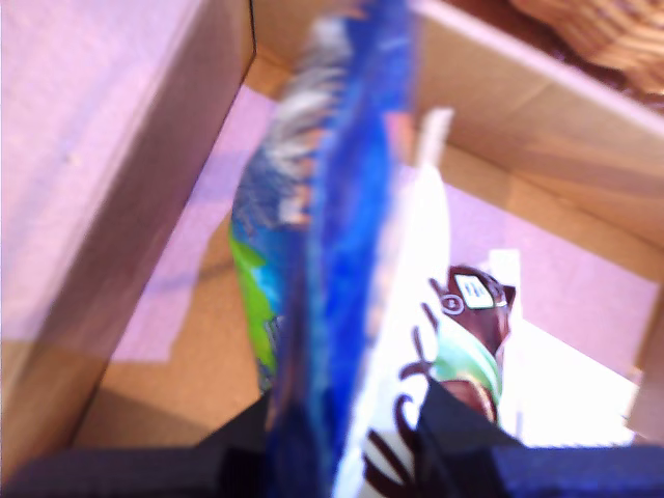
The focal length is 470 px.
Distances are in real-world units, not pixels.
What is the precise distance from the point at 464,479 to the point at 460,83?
12.3 cm

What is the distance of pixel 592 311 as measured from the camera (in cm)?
19.9

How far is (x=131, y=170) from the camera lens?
0.121 meters

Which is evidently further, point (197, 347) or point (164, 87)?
point (197, 347)

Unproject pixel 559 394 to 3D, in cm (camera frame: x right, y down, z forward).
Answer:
(9.0, 5.7, 19.3)

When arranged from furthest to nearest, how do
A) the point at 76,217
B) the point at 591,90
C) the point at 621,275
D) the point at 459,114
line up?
the point at 621,275 > the point at 459,114 > the point at 591,90 > the point at 76,217

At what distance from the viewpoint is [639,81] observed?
19.1 centimetres

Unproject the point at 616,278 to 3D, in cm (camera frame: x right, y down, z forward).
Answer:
(11.9, 1.0, 20.2)

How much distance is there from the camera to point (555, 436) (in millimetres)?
192

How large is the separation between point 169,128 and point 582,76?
118mm

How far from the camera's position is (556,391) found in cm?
19.3

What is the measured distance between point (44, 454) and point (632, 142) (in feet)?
0.667

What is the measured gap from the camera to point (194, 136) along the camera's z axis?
15.8 centimetres

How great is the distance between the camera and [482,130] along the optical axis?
172mm

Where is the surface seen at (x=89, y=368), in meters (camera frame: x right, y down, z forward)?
(-0.082, 0.038, 0.155)

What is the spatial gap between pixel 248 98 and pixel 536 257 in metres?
0.134

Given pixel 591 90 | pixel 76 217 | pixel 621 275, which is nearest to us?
pixel 76 217

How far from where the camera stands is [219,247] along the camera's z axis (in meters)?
0.180

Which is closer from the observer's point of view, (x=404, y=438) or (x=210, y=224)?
(x=404, y=438)

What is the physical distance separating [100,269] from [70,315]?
1.4 cm

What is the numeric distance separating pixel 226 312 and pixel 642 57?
18.0 centimetres

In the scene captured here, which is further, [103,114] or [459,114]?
[459,114]

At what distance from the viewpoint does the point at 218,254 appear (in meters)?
0.180
